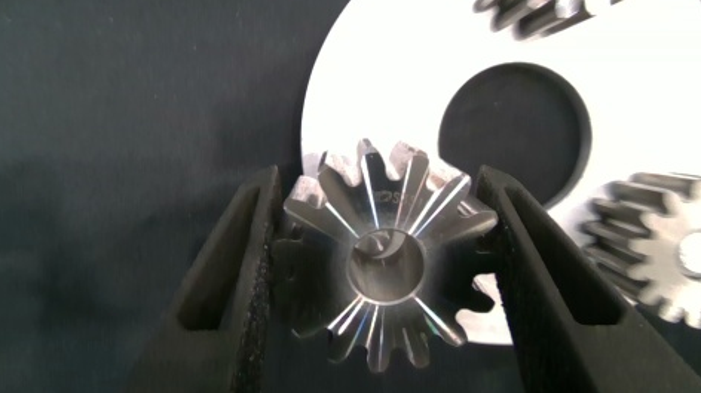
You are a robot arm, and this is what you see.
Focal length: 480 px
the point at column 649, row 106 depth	15.7 cm.
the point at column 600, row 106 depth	15.6 cm.
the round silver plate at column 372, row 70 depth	15.3 cm.
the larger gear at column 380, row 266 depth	10.4 cm.
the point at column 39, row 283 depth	16.7 cm.
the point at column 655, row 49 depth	15.5 cm.
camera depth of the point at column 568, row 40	15.4 cm.
